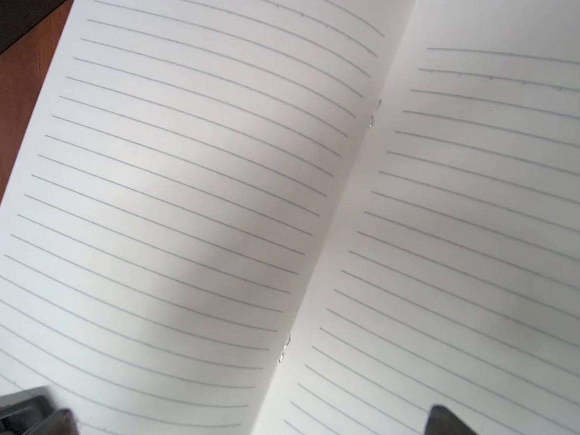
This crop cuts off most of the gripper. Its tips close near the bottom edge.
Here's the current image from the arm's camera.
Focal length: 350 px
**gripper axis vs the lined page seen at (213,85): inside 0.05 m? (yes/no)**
no

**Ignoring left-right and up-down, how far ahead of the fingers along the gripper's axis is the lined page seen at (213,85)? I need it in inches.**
about 4.1 in

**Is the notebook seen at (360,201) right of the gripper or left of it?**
right

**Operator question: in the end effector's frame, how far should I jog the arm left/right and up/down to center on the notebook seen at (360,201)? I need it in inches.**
right by 1.8 in, up by 1.2 in

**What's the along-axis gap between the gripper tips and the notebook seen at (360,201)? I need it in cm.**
about 8.2 cm

